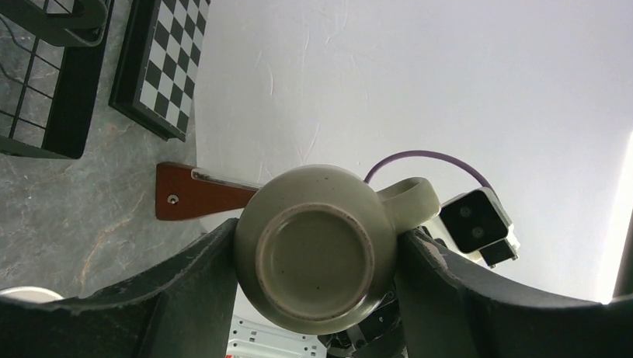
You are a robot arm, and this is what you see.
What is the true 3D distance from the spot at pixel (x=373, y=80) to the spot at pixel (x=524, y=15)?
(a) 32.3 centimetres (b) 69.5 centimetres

a

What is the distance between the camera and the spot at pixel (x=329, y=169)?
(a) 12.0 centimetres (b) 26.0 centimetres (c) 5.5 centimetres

a

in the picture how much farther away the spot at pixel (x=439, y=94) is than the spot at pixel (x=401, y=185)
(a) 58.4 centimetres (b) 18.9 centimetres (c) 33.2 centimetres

a

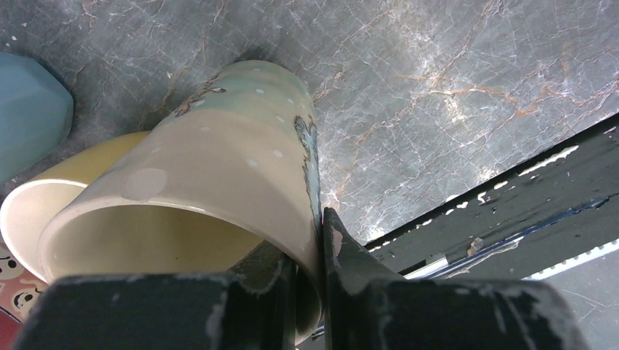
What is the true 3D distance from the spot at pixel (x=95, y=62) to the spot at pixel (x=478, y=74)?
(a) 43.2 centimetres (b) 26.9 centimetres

b

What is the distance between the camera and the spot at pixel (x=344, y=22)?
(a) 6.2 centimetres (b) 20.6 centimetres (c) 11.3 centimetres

b

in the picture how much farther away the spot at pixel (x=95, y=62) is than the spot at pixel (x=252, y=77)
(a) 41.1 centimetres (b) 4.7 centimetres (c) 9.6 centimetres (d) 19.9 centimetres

b

